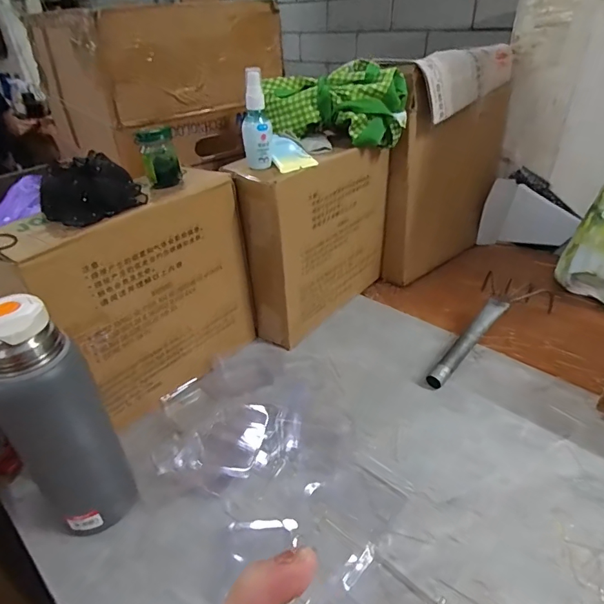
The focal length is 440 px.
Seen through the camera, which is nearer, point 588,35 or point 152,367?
point 152,367

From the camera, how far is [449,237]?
918mm

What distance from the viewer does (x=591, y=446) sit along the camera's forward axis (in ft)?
1.751

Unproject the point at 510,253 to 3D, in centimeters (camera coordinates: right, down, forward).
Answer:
(44.4, -10.4, 94.3)

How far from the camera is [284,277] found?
2.105 ft

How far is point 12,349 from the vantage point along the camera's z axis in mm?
346

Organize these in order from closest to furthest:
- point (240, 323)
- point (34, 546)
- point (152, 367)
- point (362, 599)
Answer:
1. point (362, 599)
2. point (34, 546)
3. point (152, 367)
4. point (240, 323)

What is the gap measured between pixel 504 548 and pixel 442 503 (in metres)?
0.069

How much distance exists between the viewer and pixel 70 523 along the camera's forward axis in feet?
1.483

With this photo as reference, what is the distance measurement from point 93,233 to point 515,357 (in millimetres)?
612

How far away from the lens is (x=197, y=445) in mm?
537

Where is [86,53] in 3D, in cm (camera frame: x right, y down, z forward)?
(-32.6, -37.6, 67.0)

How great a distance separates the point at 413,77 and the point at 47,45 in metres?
0.702

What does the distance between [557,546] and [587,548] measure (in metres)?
0.028

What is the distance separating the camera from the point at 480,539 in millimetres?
447

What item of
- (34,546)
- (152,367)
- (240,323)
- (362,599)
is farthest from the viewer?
(240,323)

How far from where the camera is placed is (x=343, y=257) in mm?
743

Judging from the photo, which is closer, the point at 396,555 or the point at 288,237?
the point at 396,555

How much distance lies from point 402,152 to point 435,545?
1.895 ft

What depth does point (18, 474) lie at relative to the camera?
53.5 cm

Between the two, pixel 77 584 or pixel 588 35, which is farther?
pixel 588 35

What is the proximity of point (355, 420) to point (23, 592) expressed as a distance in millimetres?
437

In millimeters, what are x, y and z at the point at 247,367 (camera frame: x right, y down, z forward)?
(-82, 99, 669)
